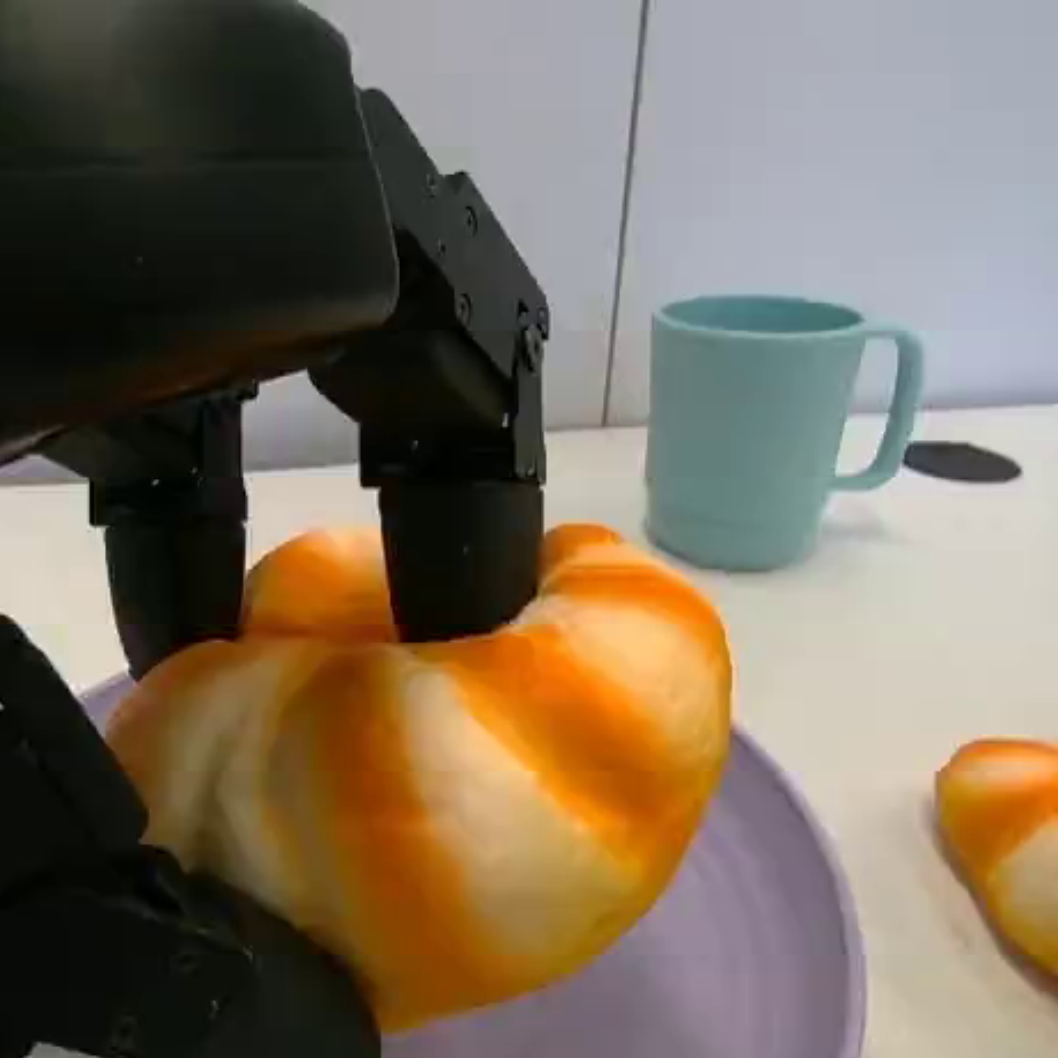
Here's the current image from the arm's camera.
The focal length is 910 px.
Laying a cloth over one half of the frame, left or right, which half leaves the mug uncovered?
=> left
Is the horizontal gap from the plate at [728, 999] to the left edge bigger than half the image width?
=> yes
